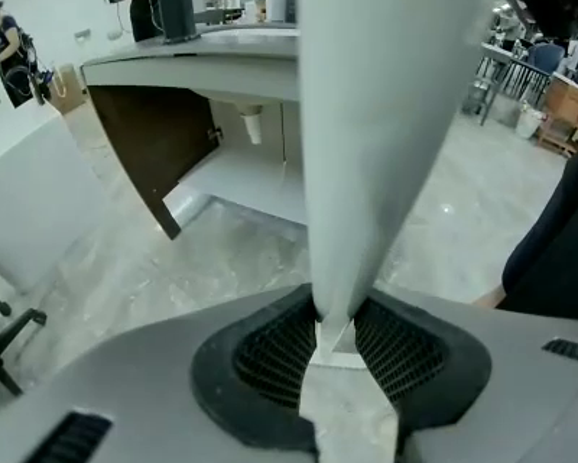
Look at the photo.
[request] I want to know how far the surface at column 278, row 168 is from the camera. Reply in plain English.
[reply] I'd say 89.1 cm.
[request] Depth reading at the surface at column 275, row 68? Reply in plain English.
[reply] 21.6 cm or so.
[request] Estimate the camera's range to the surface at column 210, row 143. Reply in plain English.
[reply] Approximately 95.1 cm.
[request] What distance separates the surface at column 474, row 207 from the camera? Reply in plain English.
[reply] That's 93.5 cm.
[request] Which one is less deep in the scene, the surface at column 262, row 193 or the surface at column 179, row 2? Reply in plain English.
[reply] Pretty sure it's the surface at column 179, row 2.
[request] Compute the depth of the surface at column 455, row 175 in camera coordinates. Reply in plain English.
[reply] The surface at column 455, row 175 sits about 109.2 cm away.
